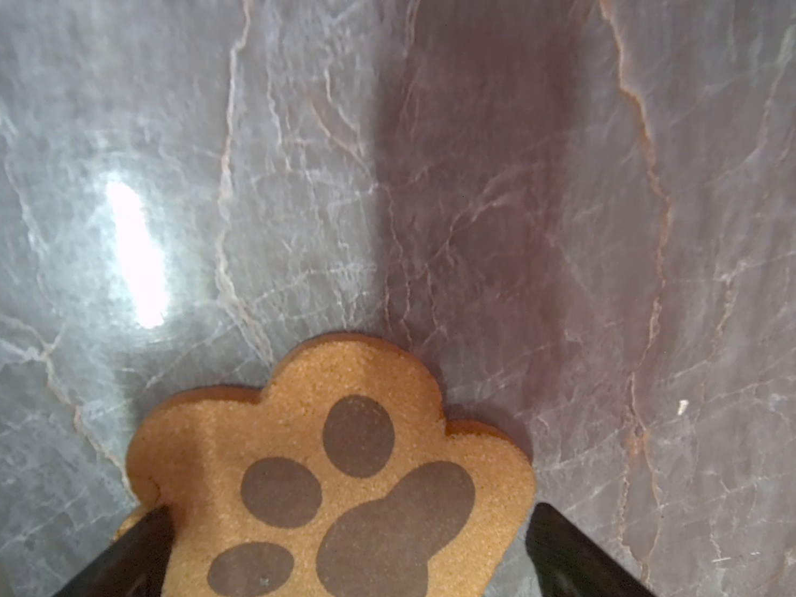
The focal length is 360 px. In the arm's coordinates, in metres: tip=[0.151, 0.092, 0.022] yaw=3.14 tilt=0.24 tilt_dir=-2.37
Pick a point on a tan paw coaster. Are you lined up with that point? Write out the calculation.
Tan paw coaster: at (341, 490)
Going straight down, the gripper lands at: (340, 494)
Offset right in the picture ≈ 0.000 m
Offset up in the picture ≈ 0.001 m
Picture right, in the arm's axes = (cos(yaw), sin(yaw)) = (cos(3.14), sin(3.14)) = (-1.000, 0.002)
Picture up, in the arm's axes = (-sin(yaw), cos(yaw)) = (-0.002, -1.000)
Move = offset right × picture right + offset up × picture up = 0.000 × (-1.000, 0.002) + 0.001 × (-0.002, -1.000) = (0.000, -0.001) m
Target = tip + move = (0.151, 0.092) + (0.000, -0.001) = (0.151, 0.091) m
Length of the move = √(0.000² + (-0.001)²) = 0.001 m
Lined up (within 0.02 m)? 0.001 < 0.02, so yes
